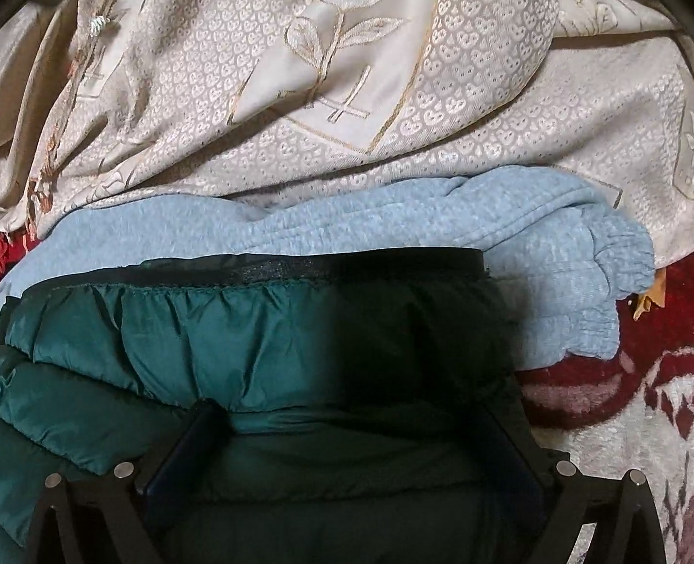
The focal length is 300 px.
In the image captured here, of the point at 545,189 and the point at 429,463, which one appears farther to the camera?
the point at 545,189

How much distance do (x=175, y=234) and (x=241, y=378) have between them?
0.140m

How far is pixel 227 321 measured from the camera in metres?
0.106

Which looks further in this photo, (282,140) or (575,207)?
(282,140)

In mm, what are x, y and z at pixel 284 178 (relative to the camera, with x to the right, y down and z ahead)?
(-43, -73, 198)

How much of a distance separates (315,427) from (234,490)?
0.036 meters

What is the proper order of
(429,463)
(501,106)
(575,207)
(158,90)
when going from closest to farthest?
(429,463), (575,207), (501,106), (158,90)

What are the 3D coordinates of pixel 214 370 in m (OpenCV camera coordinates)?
(-0.051, 0.033, 0.104)

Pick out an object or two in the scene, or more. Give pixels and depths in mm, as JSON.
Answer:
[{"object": "clothes", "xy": [338, 98], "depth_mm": 177}, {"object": "blue sweatshirt", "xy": [532, 249], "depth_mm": 135}]

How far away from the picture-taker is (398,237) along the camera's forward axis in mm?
158

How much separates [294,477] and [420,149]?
190mm

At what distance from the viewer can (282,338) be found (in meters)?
0.102

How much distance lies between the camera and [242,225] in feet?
0.592

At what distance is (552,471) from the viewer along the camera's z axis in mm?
56

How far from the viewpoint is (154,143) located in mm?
193

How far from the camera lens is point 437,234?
152mm

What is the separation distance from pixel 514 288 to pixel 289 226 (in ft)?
0.420

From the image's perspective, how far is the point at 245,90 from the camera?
0.165m
